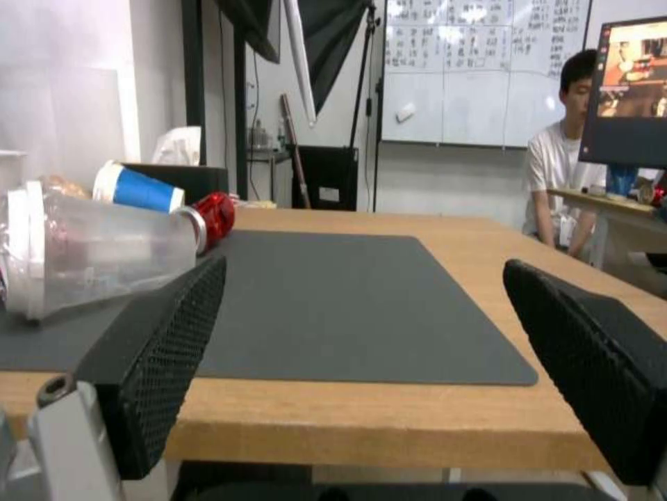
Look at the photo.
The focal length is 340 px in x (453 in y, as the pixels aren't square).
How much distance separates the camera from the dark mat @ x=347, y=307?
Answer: Close to 34.4 cm.
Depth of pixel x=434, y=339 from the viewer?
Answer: That's 29.5 cm.
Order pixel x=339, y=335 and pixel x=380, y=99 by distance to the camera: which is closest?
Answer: Pixel x=339, y=335, by the look of it.
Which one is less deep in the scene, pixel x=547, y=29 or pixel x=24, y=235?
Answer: pixel x=24, y=235
